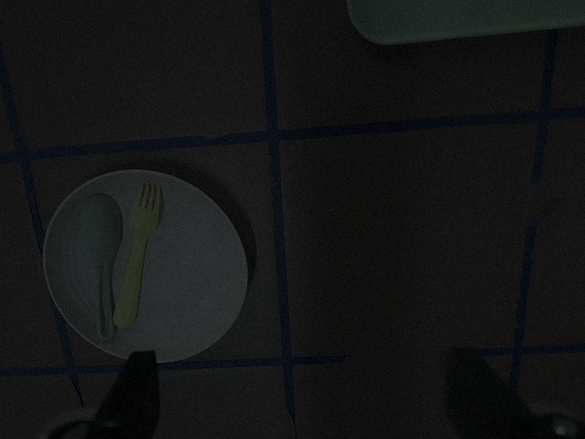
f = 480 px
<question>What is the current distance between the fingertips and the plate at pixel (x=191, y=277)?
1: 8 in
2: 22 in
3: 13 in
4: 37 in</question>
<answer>3</answer>
